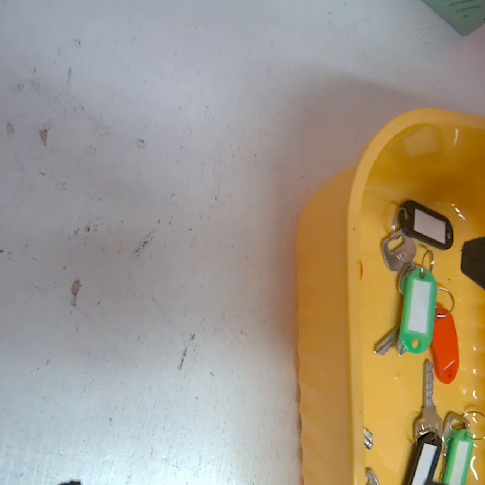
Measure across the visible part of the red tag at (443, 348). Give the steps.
True span ≈ 4.9 cm
Edges: (440, 305), (447, 383)
Span in the image = √((447 − 440)² + (383 − 305)²) = 78 px
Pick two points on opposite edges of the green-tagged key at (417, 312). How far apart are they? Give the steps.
True span ≈ 5.0 cm
Edges: (417, 353), (418, 267)
Span in the image = √((418 − 417)² + (353 − 267)²) = 86 px
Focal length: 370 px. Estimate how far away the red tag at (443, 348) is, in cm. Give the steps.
Distance from the camera = focal length × true span ÷ span in the image = 370 × 4.9 ÷ 78 = 23.2 cm
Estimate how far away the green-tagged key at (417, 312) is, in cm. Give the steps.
Distance from the camera = focal length × true span ÷ span in the image = 370 × 5.0 ÷ 86 = 21.5 cm
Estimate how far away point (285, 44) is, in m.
0.200
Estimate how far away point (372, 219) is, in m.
0.221
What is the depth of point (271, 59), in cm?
19.7
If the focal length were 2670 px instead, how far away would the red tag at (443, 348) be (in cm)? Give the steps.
Distance from the camera = focal length × true span ÷ span in the image = 2670 × 4.9 ÷ 78 = 167.7 cm
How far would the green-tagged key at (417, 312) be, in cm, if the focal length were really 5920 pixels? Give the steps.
Distance from the camera = focal length × true span ÷ span in the image = 5920 × 5.0 ÷ 86 = 344.2 cm
